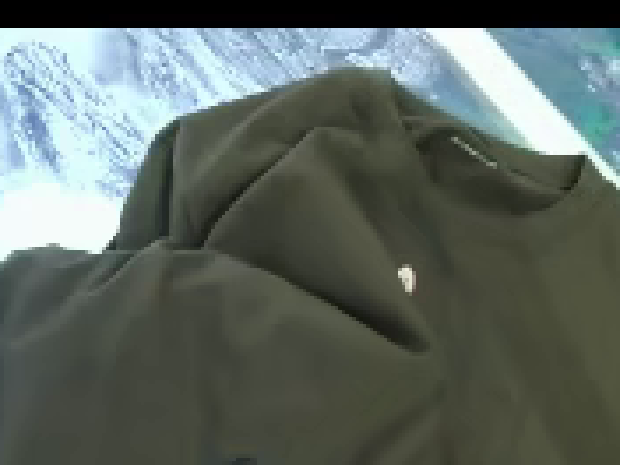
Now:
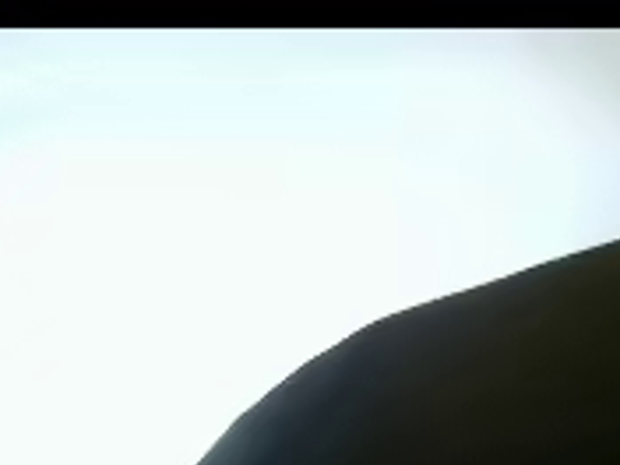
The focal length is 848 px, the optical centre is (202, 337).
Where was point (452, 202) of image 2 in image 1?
out of view
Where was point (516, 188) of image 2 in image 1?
[19, 191]
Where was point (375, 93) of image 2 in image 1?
out of view
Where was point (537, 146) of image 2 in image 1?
[29, 160]
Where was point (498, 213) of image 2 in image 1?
[9, 209]
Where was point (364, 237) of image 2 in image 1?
out of view
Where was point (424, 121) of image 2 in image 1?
out of view
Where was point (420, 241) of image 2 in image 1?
out of view
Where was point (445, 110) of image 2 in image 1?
out of view
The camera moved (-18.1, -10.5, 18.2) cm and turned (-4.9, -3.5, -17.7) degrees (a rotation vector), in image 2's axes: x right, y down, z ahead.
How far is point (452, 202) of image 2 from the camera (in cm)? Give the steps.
Match in image 1: out of view, so can't triangulate
Estimated depth ~ 36.3 cm
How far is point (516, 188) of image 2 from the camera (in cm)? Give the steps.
Match in image 1: (19, 191)
Lens distortion: small
With the camera's turn undone = (19, 191) rotated by (4.9, 3.5, 17.7) degrees = (133, 76)
Shift in x = 133 - 516 = -383 px
Pixels from centre = 133 - 202 = -69 px
Depth = (focal length * move right - pixels from centre * move ahead) / shift = (848 * (-18.1) - (-69) * 18.2) / (-383) = (-15348.8 - (-1255.8)) / (-383) = -14093 / (-383) = 36.8 cm
